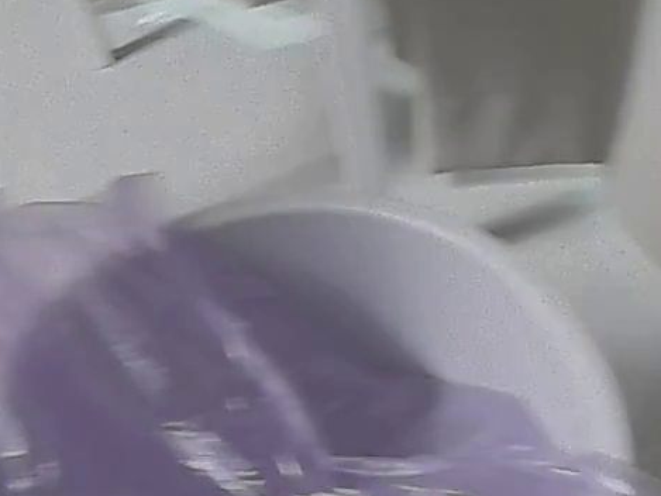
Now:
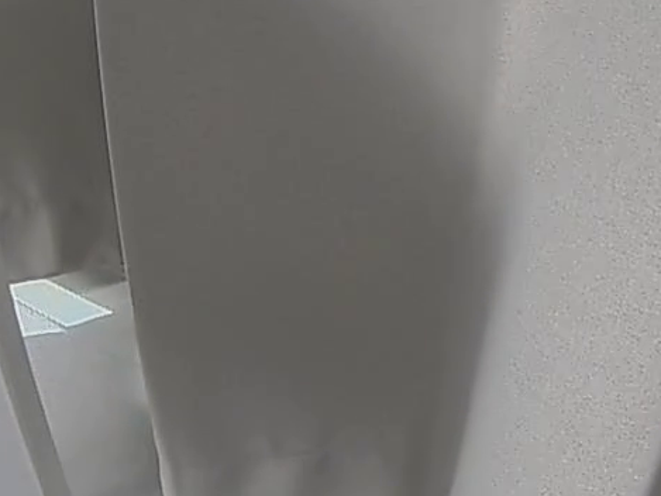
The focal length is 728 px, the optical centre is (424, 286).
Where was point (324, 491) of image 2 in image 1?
[533, 122]
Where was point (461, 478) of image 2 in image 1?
[625, 117]
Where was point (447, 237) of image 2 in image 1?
out of view
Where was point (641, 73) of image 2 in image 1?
out of view
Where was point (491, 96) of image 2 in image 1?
out of view
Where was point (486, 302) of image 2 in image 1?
out of view
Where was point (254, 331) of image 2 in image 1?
out of view
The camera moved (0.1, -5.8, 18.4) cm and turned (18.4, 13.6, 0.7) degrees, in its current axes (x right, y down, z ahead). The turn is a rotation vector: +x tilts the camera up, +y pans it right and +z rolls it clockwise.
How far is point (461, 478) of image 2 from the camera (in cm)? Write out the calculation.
Match in image 1: (625, 117)
Lens distortion: too large to triangulate
Estimated depth ≈ 35.9 cm
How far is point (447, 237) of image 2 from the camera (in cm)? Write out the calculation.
Match in image 1: out of view, so can't triangulate
Estimated depth ≈ 33.0 cm
